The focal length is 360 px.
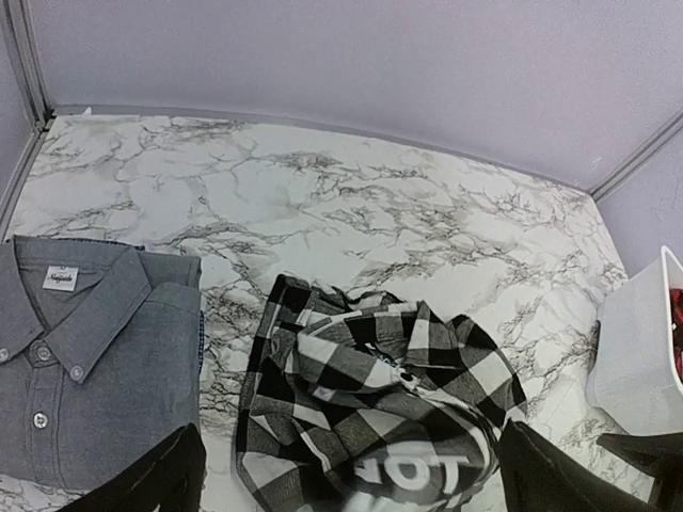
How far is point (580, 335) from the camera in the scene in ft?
1.650

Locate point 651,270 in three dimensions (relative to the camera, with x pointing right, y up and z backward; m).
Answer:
(0.491, -0.012, -0.440)

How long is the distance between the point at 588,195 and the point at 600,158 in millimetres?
108

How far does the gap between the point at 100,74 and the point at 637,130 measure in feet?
3.343

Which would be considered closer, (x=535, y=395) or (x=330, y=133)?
(x=535, y=395)

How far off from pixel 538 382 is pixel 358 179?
37.9 cm

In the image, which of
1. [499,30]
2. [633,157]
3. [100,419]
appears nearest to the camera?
[100,419]

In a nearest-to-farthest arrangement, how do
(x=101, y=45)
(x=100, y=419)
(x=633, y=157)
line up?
(x=100, y=419) → (x=101, y=45) → (x=633, y=157)

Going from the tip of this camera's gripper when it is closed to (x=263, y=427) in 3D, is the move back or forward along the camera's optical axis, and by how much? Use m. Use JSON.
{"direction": "forward", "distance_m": 0.187}

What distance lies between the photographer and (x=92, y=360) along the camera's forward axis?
0.223 m

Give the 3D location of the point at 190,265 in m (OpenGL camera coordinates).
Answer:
(-0.142, -0.002, -0.304)

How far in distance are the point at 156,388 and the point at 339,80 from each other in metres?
0.450

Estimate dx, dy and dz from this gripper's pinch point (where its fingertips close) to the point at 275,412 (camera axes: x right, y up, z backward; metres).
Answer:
(-0.064, -0.076, -0.197)

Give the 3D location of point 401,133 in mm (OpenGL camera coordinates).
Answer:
(90, 219, -579)

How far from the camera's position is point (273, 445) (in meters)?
0.270

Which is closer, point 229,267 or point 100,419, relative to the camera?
point 100,419

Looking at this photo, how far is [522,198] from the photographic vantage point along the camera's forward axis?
24.27 inches

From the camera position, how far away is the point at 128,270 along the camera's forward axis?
0.895 feet

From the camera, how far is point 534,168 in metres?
0.692

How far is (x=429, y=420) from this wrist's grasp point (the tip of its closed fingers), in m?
0.197

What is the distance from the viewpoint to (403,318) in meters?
0.386

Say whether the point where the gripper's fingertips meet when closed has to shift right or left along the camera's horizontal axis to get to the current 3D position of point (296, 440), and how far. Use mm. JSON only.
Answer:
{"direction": "left", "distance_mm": 45}

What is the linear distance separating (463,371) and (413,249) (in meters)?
0.184

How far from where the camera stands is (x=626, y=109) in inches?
21.03

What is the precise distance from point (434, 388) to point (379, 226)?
0.224 meters

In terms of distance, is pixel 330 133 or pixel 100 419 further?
pixel 330 133

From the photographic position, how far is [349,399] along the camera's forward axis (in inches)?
11.52
